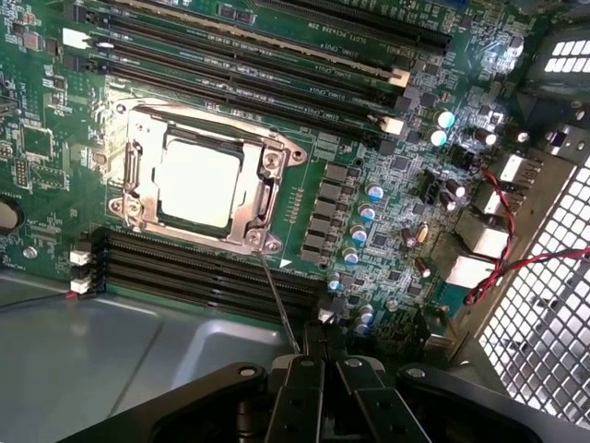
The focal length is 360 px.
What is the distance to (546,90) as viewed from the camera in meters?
0.16

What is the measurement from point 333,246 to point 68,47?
6.75 inches

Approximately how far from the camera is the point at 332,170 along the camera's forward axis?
0.624ft

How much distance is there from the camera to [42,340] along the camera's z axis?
0.20 m

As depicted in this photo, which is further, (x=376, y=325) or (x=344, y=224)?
(x=376, y=325)

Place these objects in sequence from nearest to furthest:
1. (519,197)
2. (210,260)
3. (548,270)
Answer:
(548,270) → (519,197) → (210,260)

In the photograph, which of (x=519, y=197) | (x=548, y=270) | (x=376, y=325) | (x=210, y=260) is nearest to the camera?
(x=548, y=270)

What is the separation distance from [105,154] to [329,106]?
0.12m

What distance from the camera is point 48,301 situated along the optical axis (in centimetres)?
21.9

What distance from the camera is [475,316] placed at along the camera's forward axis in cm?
19.9

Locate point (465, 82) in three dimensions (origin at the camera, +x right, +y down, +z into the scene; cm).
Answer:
(8.3, -7.0, 17.5)

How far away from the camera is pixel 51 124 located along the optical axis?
0.632 feet

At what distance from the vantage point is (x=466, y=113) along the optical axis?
181 mm

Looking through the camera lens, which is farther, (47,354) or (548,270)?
(47,354)

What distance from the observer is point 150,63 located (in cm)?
17.5

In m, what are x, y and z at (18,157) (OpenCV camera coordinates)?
(-0.155, -0.038, 0.202)

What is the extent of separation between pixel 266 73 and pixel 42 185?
14.5 centimetres

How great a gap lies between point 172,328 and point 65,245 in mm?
84

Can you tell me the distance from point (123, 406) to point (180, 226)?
9.6 cm

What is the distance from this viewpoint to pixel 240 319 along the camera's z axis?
0.791ft

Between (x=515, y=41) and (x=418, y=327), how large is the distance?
0.16 metres

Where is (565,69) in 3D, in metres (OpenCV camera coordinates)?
(0.111, -0.064, 0.147)

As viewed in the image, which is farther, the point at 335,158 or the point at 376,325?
the point at 376,325
